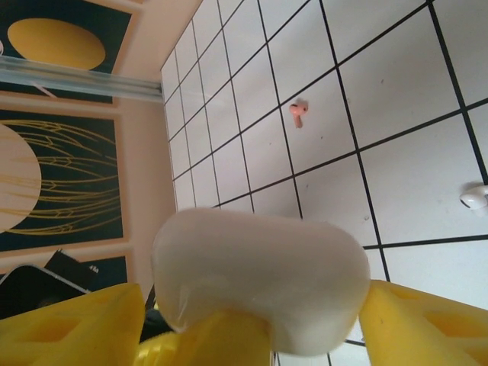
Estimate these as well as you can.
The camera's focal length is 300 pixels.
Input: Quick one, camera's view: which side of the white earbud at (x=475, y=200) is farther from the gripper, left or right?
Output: right
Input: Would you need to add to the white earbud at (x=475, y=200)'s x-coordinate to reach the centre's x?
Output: no
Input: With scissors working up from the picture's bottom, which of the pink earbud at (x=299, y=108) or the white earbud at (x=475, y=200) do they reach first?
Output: the white earbud
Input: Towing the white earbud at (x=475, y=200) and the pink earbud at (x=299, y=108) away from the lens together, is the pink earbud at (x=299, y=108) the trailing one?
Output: no
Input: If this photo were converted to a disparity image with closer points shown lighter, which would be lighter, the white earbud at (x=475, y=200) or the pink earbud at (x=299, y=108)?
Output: the white earbud
